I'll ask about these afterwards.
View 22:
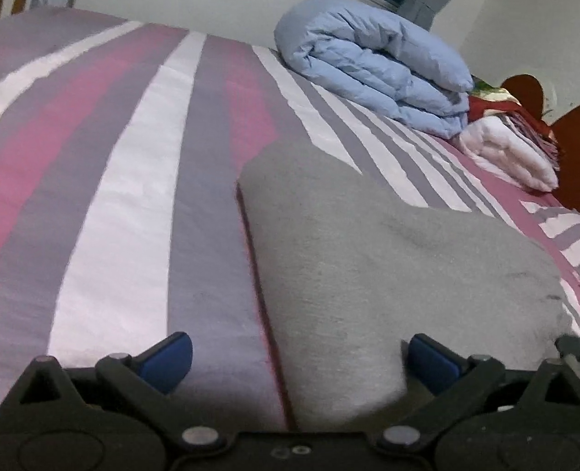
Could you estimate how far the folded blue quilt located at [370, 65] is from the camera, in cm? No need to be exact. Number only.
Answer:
76
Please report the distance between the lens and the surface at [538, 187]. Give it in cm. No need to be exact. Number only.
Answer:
102
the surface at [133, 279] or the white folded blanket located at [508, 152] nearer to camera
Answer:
surface at [133, 279]
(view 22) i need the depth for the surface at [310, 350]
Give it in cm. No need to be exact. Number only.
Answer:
13
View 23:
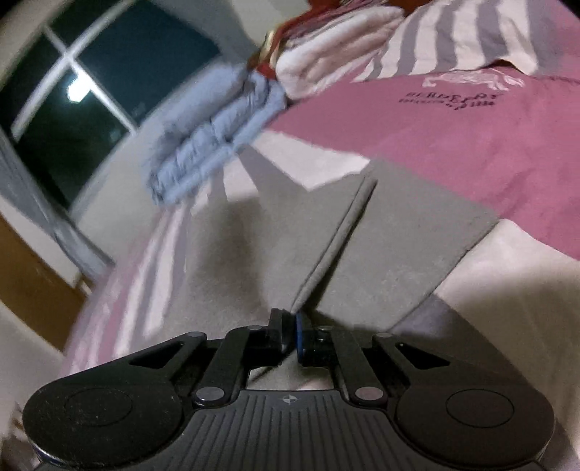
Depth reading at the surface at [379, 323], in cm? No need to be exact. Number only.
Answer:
14
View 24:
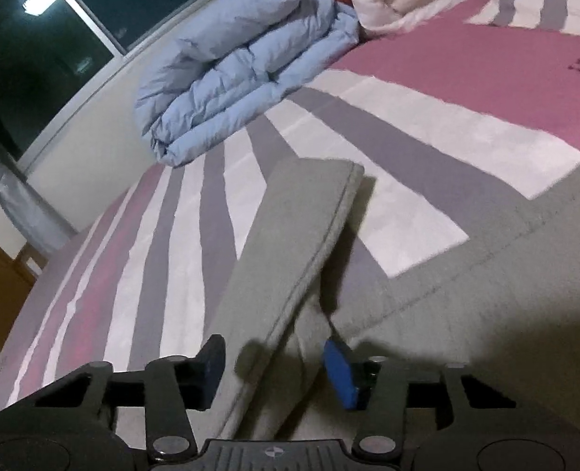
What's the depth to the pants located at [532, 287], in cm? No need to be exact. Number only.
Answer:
15
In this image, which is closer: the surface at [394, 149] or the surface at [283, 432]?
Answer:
surface at [283, 432]
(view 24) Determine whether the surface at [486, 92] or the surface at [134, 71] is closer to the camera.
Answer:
surface at [486, 92]
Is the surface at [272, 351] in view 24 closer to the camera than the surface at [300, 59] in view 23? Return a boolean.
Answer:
true
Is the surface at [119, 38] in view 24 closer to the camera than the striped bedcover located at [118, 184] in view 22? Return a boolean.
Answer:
false
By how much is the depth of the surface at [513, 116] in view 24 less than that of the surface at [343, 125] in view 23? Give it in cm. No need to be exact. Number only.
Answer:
14
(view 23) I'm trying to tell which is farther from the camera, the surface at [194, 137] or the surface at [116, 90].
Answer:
surface at [116, 90]
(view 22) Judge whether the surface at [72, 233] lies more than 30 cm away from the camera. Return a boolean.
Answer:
false
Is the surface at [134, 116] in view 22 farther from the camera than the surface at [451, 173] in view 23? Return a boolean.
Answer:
true
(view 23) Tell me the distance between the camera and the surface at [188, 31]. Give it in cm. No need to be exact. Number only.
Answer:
127
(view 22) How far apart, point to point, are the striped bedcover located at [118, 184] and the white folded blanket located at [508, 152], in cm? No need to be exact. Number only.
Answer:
110
